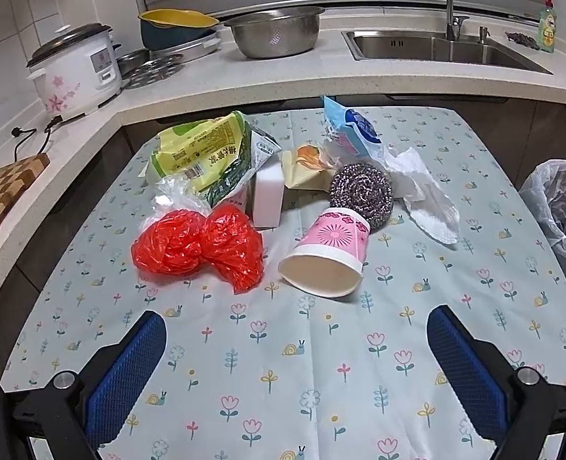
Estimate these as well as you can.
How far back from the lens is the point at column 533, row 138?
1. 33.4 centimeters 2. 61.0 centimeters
2.
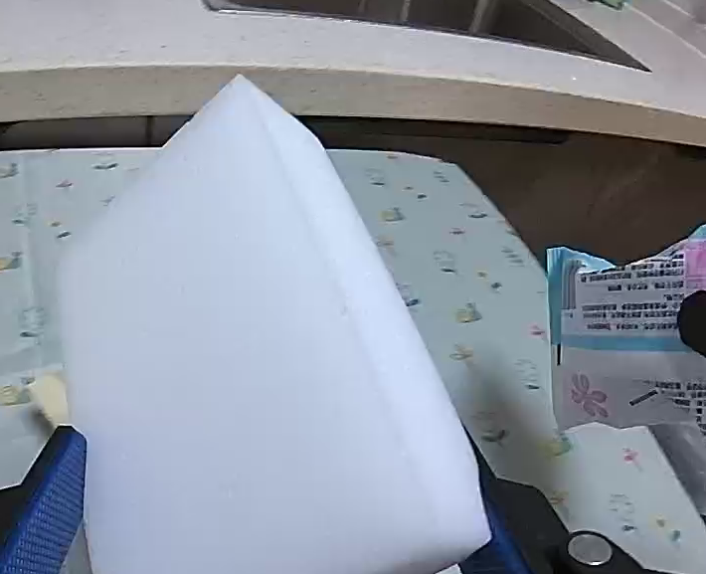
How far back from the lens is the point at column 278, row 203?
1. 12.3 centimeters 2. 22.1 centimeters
1.
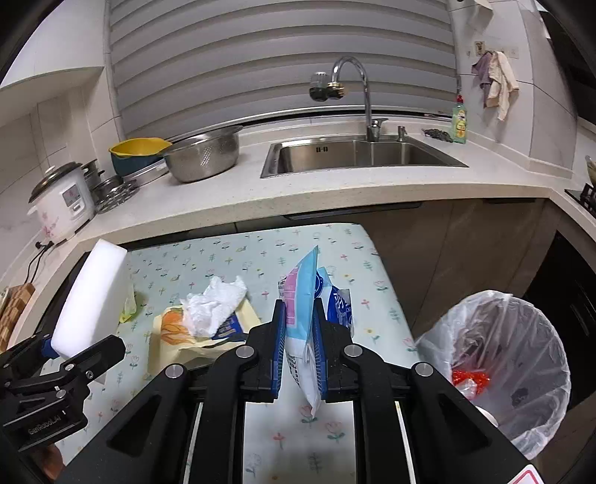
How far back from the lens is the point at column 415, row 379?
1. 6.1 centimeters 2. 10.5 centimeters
1.
